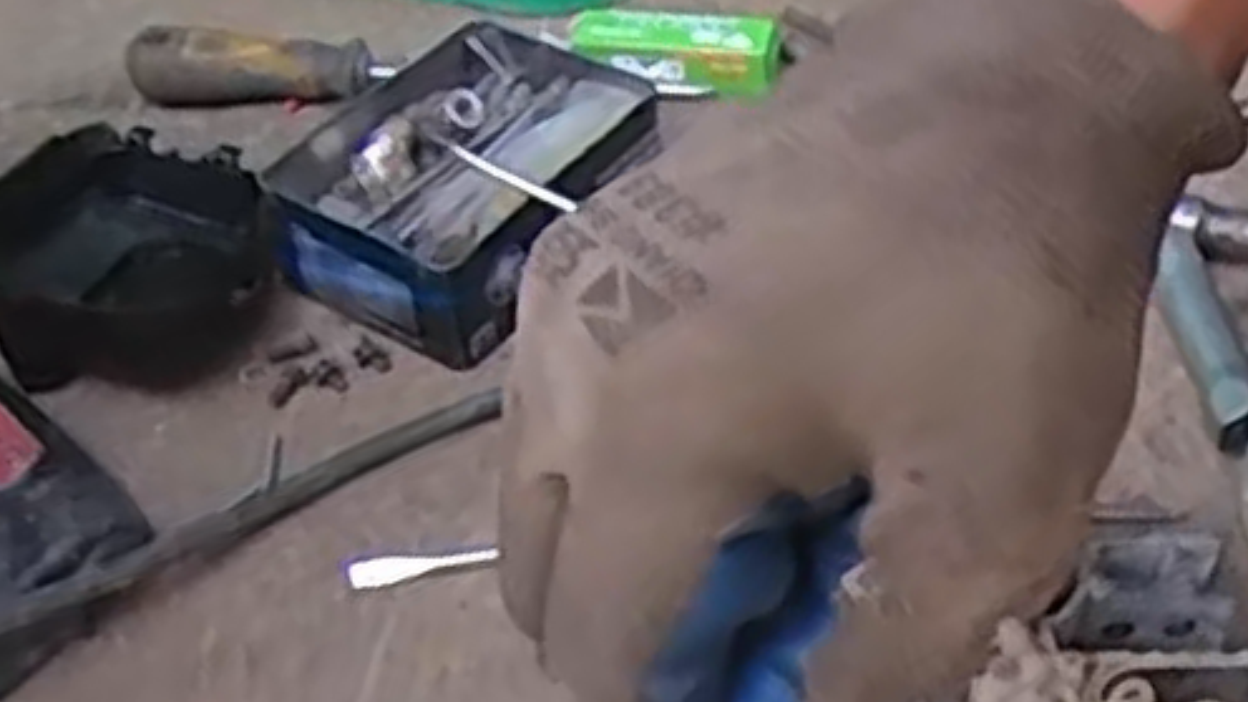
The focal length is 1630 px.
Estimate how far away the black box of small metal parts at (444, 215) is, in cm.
62.4
